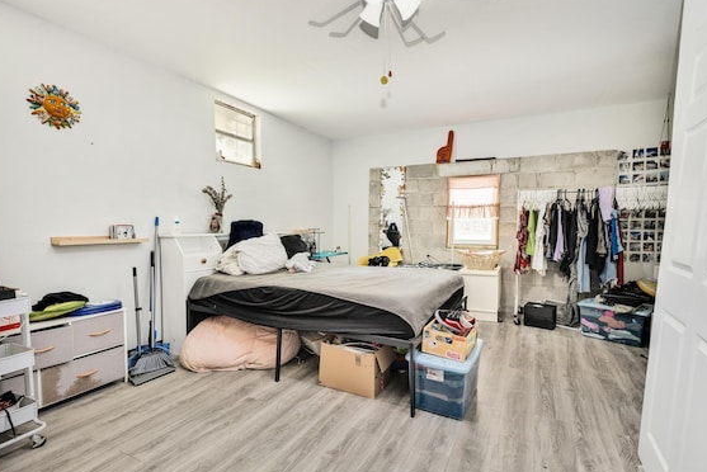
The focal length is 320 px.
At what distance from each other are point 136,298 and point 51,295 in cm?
59

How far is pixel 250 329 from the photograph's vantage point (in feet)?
9.99

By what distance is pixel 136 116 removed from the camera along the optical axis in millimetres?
3049

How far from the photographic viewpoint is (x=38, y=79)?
2491 millimetres

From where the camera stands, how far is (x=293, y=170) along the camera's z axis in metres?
4.97

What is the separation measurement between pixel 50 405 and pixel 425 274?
299cm

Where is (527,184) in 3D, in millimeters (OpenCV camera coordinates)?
(2407, -705, 4355)

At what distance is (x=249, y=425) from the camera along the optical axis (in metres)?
2.04

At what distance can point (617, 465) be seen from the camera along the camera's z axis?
162 cm

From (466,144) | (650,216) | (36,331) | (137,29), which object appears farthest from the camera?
(466,144)

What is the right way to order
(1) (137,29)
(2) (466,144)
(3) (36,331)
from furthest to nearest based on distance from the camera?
(2) (466,144) > (1) (137,29) > (3) (36,331)

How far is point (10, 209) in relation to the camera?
2352 millimetres

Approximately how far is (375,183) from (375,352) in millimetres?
3558

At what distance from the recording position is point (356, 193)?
5651mm

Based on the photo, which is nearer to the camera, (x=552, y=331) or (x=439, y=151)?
(x=552, y=331)

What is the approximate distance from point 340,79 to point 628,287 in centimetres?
411

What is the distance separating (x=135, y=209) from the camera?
3053 millimetres

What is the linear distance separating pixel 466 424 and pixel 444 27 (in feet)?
9.15

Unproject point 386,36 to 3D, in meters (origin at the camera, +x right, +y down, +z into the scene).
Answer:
(0.27, -1.56, 2.56)

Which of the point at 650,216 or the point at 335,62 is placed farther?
the point at 650,216

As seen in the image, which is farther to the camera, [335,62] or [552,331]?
[552,331]

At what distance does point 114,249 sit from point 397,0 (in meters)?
2.97

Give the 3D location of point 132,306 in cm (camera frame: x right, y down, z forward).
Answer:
(-203, 66, 308)
